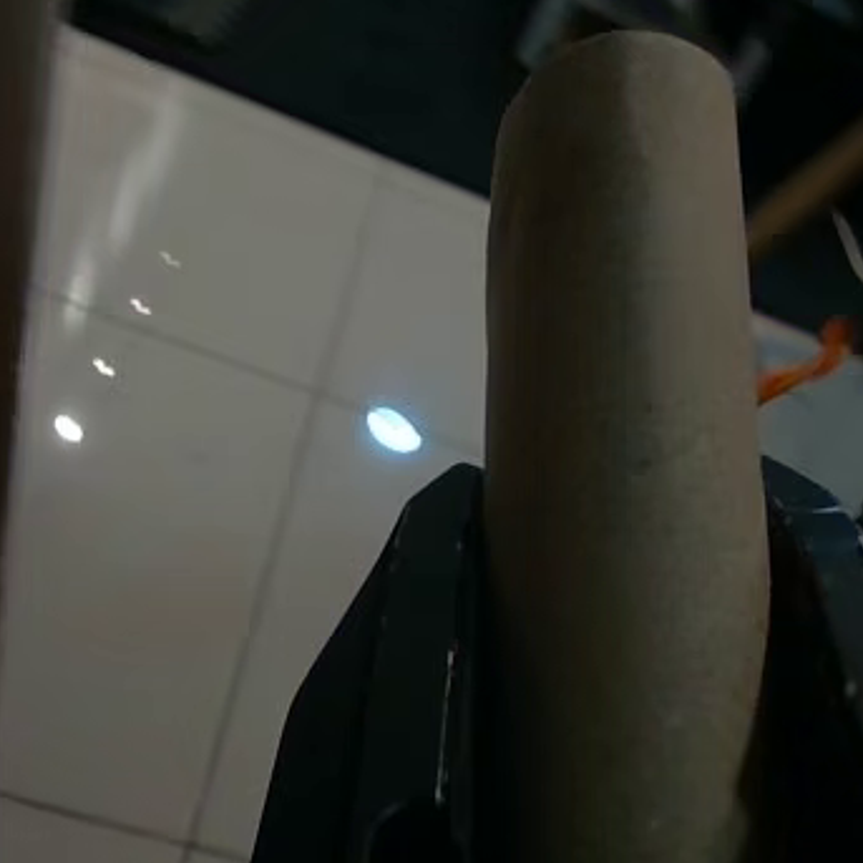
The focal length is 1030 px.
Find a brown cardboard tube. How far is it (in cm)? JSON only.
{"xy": [622, 456], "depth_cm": 7.7}
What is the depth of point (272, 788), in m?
0.068
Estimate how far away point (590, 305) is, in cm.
8.4
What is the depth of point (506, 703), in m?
0.076
